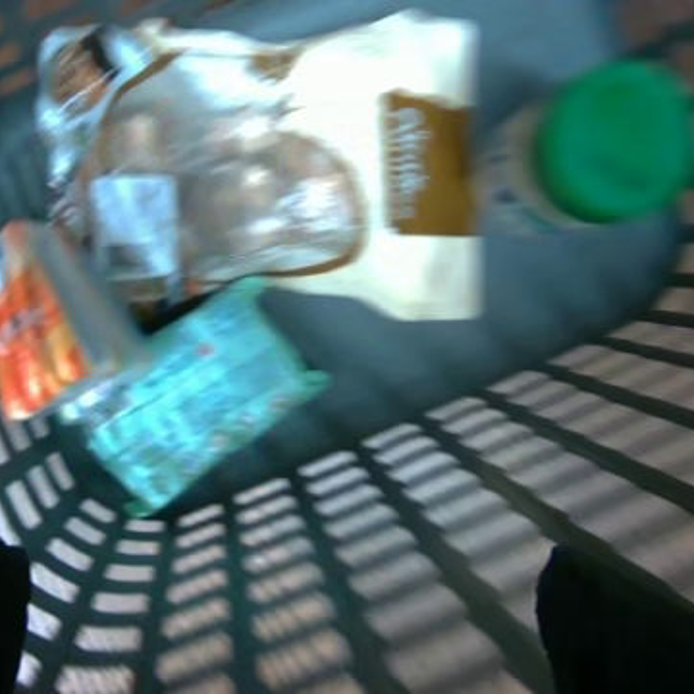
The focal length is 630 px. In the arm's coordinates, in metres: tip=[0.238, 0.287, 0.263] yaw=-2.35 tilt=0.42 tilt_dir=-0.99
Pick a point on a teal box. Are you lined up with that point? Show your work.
Teal box: at (201, 394)
Where the gripper would land: (235, 394)
Offset right in the image: about -0.017 m
Offset up in the image: about 0.000 m
Image right, in the arm's axes = (cos(yaw), sin(yaw)) = (cos(-2.35), sin(-2.35)) = (-0.703, -0.711)
Image up, in the arm's axes = (-sin(yaw), cos(yaw)) = (0.711, -0.703)
Move = offset right * image right + offset up * image up = -0.017 * (-0.703, -0.711) + 0.000 * (0.711, -0.703) = (0.012, 0.012) m
Target = tip + move = (0.238, 0.287) + (0.012, 0.012) = (0.250, 0.299) m
Length of the move = sqrt(0.012^2 + 0.012^2) = 0.017 m
Lined up (within 0.02 m)? 0.017 < 0.02, so yes
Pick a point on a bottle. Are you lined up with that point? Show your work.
Bottle: at (594, 143)
Where the gripper would land: (235, 394)
Offset right in the image: about 0.151 m
Offset up in the image: about 0.116 m
Image right, in the arm's axes = (cos(yaw), sin(yaw)) = (cos(-2.35), sin(-2.35)) = (-0.703, -0.711)
Image up, in the arm's axes = (-sin(yaw), cos(yaw)) = (0.711, -0.703)
Move = offset right * image right + offset up * image up = 0.151 * (-0.703, -0.711) + 0.116 * (0.711, -0.703) = (-0.024, -0.189) m
Target = tip + move = (0.238, 0.287) + (-0.024, -0.189) = (0.214, 0.098) m
Length of the move = sqrt((-0.024)^2 + (-0.189)^2) = 0.191 m
Lined up (within 0.02 m)? 0.191 >= 0.02, so no
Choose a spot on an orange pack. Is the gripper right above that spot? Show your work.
Orange pack: at (27, 330)
Where the gripper would land: (235, 394)
Offset right in the image: about -0.088 m
Offset up in the image: about 0.032 m
Image right, in the arm's axes = (cos(yaw), sin(yaw)) = (cos(-2.35), sin(-2.35)) = (-0.703, -0.711)
Image up, in the arm's axes = (-sin(yaw), cos(yaw)) = (0.711, -0.703)
Move = offset right * image right + offset up * image up = -0.088 * (-0.703, -0.711) + 0.032 * (0.711, -0.703) = (0.085, 0.040) m
Target = tip + move = (0.238, 0.287) + (0.085, 0.040) = (0.323, 0.327) m
Length of the move = sqrt(0.085^2 + 0.040^2) = 0.094 m
Lined up (within 0.02 m)? 0.094 >= 0.02, so no
